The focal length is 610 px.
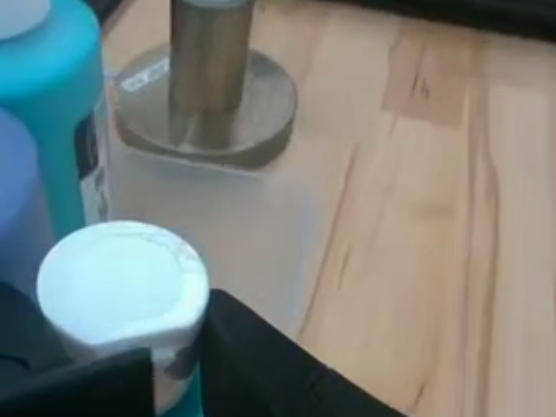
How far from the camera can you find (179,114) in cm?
31.1

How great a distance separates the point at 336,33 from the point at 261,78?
3.69 inches

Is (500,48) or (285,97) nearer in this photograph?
(285,97)

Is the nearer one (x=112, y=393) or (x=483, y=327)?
(x=112, y=393)

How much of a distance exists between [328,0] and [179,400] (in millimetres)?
379

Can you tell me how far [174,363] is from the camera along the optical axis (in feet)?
0.29

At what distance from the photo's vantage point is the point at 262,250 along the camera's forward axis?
0.28m

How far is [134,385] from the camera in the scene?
6.2 centimetres

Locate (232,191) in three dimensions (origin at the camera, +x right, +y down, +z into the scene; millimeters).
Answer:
(-23, -8, 301)

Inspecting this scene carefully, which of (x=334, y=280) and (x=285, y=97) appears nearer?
(x=334, y=280)

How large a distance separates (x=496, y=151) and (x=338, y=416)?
305 mm

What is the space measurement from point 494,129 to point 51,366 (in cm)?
32.9

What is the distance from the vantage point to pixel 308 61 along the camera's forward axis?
38.2cm

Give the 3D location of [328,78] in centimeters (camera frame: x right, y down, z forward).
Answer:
(2.8, -7.7, 37.3)

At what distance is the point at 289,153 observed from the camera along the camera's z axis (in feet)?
1.07

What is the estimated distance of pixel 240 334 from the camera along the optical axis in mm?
82

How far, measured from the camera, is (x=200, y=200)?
29.2cm

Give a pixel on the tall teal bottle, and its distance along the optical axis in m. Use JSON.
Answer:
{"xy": [14, 25], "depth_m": 0.129}

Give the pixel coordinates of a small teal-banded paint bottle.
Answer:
(125, 334)
